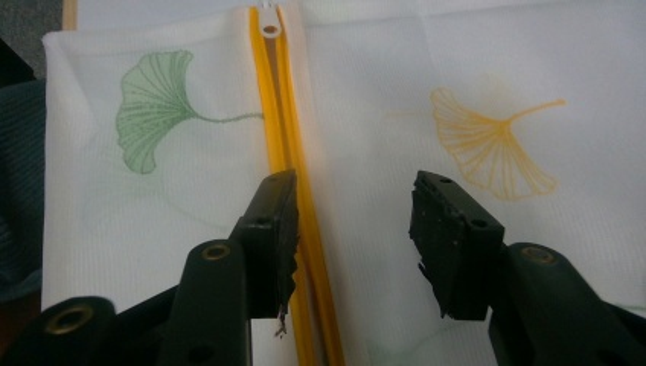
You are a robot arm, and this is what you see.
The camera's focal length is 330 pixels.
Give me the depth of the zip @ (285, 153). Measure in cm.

12.7

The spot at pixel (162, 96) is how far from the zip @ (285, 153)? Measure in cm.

6.2

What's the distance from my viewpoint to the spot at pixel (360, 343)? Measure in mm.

102

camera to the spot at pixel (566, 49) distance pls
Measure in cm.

15.5

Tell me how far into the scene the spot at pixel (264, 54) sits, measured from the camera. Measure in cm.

14.8

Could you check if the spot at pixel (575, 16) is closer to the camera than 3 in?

Nope.

